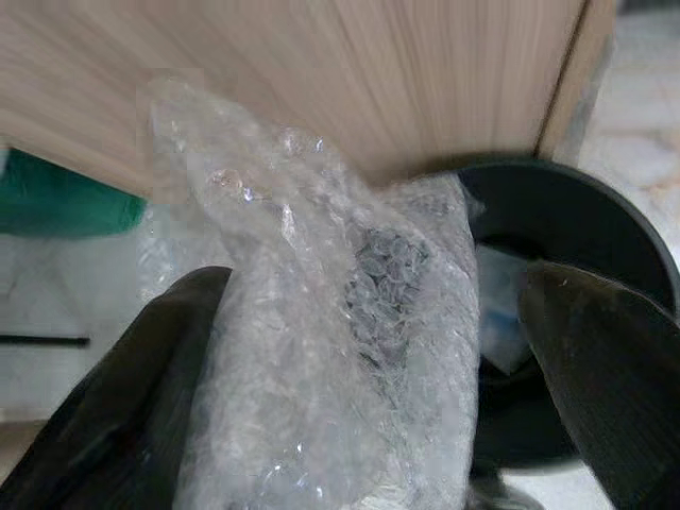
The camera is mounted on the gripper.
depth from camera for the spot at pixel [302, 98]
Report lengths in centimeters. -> 31.2 centimeters
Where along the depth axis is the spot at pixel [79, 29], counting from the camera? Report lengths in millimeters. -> 236 millimeters
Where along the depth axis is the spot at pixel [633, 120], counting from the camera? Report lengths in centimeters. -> 63.0 centimeters
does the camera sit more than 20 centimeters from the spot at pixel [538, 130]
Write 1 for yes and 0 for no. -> 1
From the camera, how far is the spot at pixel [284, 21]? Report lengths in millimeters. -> 227 millimeters
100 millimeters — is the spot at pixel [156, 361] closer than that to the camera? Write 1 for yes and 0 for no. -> 1
